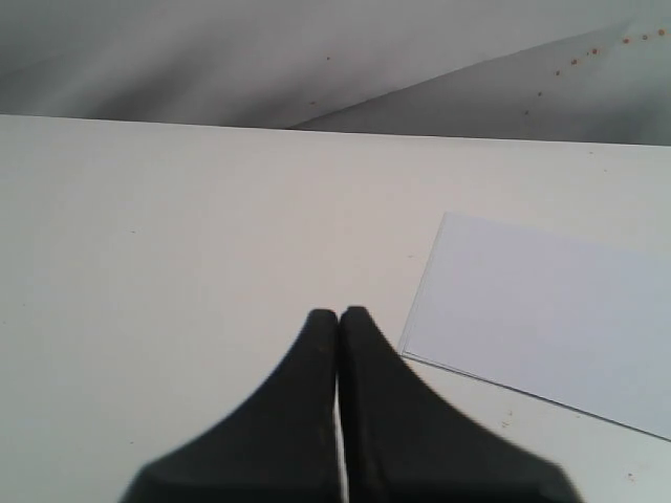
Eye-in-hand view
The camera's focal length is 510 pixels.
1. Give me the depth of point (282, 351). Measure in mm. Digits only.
387
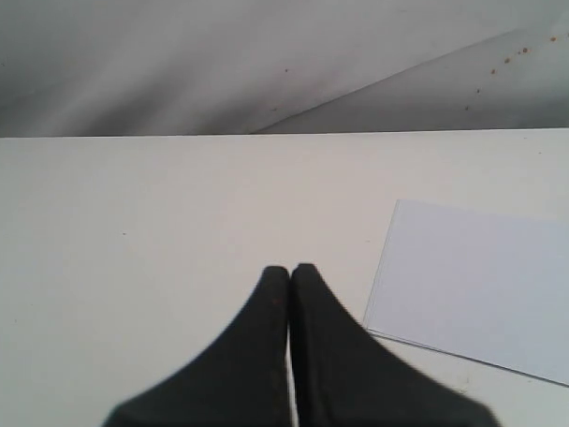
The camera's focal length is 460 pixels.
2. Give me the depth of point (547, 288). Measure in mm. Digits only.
418
